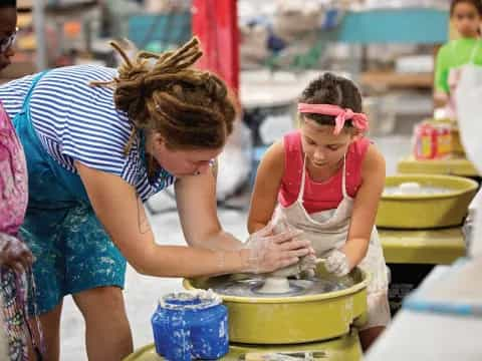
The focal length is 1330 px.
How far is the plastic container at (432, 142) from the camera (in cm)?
465.4
